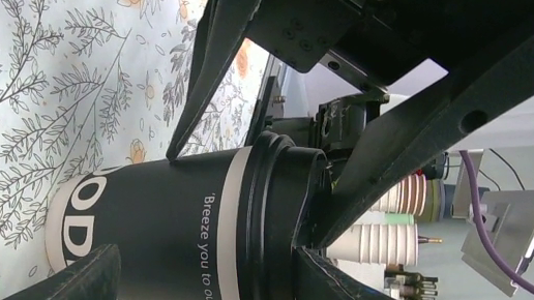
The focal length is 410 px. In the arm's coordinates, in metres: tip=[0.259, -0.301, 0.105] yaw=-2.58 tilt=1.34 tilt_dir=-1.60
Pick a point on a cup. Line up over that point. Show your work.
Cup: at (204, 228)
Where the gripper would land: (205, 255)
Error right in the picture ≈ 0.001 m
Error up in the picture ≈ 0.010 m
Picture right, in the arm's axes = (cos(yaw), sin(yaw)) = (cos(-2.58), sin(-2.58)) = (-0.846, -0.533)
Picture up, in the arm's axes = (-sin(yaw), cos(yaw)) = (0.533, -0.846)
Move = error right × picture right + error up × picture up = 0.001 × (-0.846, -0.533) + 0.010 × (0.533, -0.846) = (0.004, -0.009) m
New position = tip + move = (0.259, -0.301) + (0.004, -0.009) = (0.263, -0.310) m
Length of the move = √(0.004² + (-0.009)²) = 0.010 m
Lined up already (within 0.02 m)? 0.010 < 0.02, so yes
